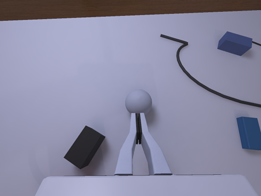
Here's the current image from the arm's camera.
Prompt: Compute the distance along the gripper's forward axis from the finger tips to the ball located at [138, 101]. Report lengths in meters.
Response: 0.041 m

